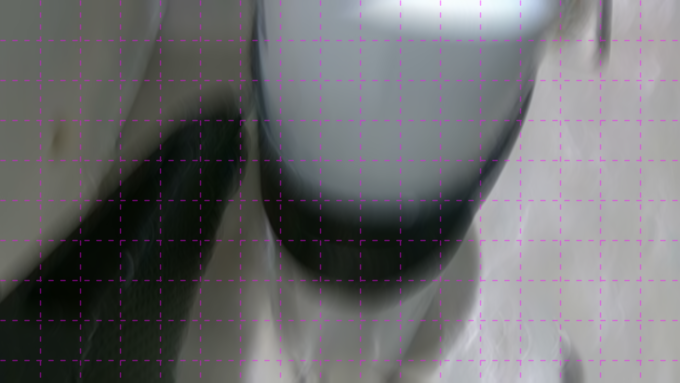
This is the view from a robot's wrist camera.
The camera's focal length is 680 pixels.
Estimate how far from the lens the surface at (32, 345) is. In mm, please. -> 75 mm.
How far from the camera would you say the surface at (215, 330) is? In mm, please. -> 301 mm.
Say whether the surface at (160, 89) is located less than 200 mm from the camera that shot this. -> No.
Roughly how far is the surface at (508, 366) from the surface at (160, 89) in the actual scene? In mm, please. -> 217 mm.
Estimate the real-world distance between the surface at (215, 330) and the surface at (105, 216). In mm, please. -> 216 mm.
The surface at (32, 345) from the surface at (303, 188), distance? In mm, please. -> 65 mm.
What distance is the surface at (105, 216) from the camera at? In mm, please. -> 93 mm.
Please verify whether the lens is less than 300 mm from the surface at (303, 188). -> Yes.
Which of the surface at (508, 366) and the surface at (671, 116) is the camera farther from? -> The surface at (671, 116).
